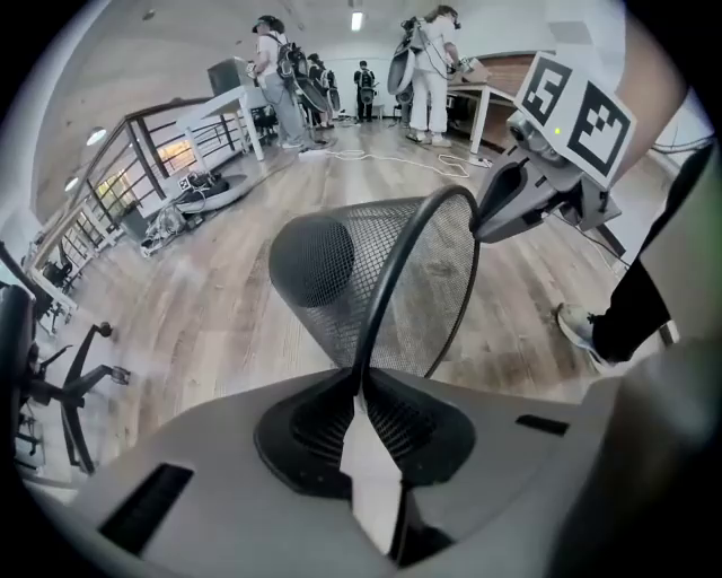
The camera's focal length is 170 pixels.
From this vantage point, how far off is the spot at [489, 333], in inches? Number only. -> 12.7
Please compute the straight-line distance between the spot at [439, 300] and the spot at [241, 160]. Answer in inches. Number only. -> 100.7
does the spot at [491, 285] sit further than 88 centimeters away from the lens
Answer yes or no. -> No
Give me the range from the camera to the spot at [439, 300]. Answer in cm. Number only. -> 37.6
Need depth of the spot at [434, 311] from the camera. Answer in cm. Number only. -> 36.4
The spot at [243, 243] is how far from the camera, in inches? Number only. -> 21.0
